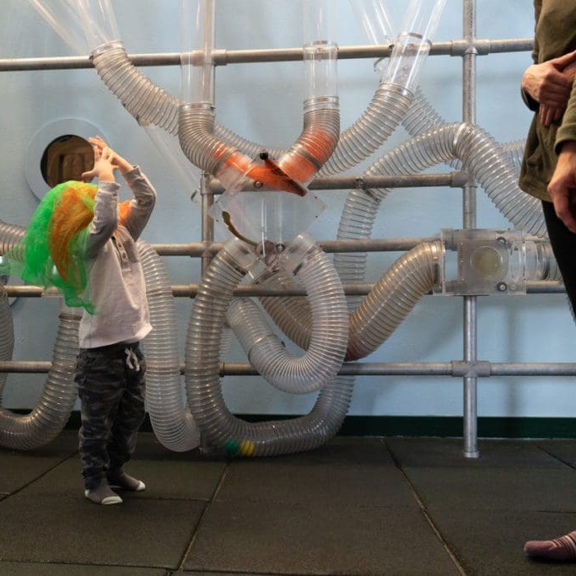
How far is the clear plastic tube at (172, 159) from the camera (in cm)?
298.0
